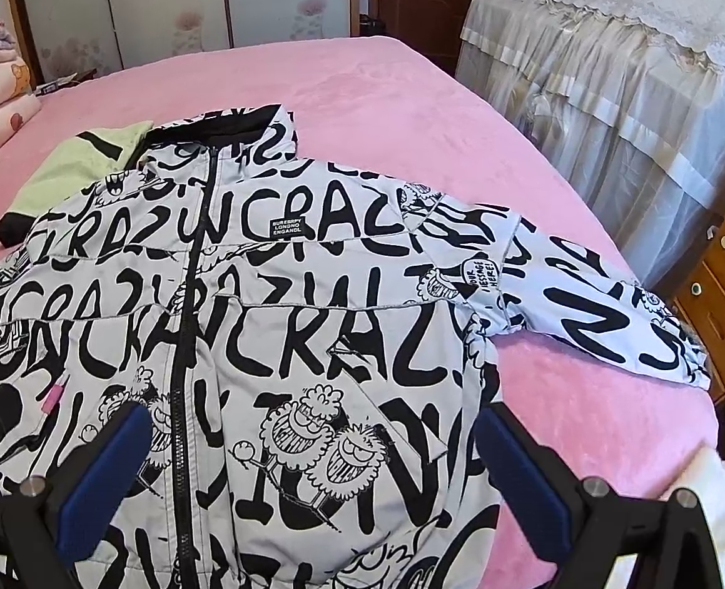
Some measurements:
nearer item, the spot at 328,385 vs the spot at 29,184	spot at 328,385
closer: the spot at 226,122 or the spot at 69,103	spot at 226,122
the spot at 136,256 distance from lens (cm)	41.0
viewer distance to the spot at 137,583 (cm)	19.1
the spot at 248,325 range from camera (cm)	36.1
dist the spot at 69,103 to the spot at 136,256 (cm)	119.5
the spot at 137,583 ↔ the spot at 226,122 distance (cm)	67.0
